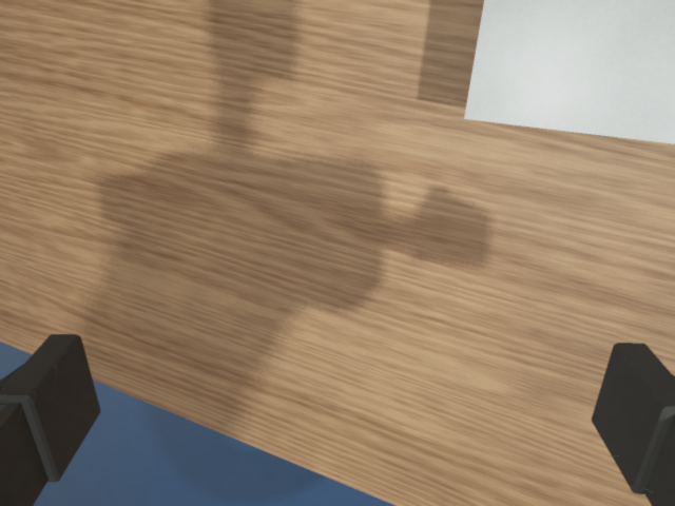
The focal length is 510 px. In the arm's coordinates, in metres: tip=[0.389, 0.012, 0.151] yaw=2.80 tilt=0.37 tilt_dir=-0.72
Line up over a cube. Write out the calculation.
Cube: at (577, 66)
Going straight down, the gripper lands at: (453, 214)
Offset right in the image: about 0.039 m
Offset up in the image: about 0.061 m
Image right, in the arm's axes = (cos(yaw), sin(yaw)) = (cos(2.80), sin(2.80)) = (-0.942, 0.335)
Image up, in the arm's axes = (-sin(yaw), cos(yaw)) = (-0.335, -0.942)
Move = offset right * image right + offset up * image up = 0.039 * (-0.942, 0.335) + 0.061 * (-0.335, -0.942) = (-0.057, -0.044) m
Goal = tip + move = (0.389, 0.012) + (-0.057, -0.044) = (0.332, -0.032) m
Distance to move = sqrt((-0.057)^2 + (-0.044)^2) = 0.072 m
Lined up before moving (within 0.02 m)? 0.072 >= 0.02, so no
